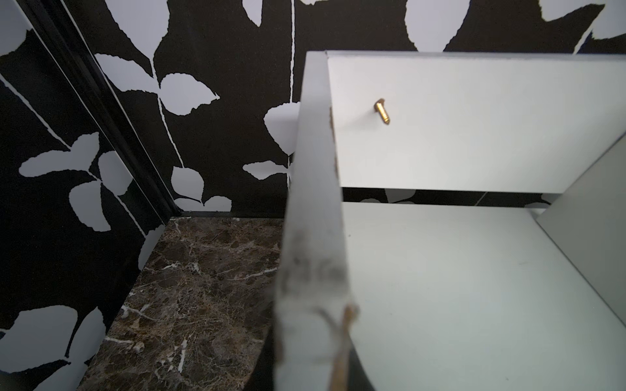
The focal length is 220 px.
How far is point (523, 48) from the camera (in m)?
0.309
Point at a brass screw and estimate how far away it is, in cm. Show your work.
Location: (383, 111)
Endpoints: (378, 100), (384, 123)
Size in the image = √((384 − 378)² + (123 − 100)²) = 24 px
Physical size ≈ 1.3 cm
Distance = focal length × physical size ÷ size in the image = 220 × 1.3 ÷ 24 = 11.9 cm
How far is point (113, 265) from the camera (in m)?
0.399
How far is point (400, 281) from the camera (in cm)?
14.2
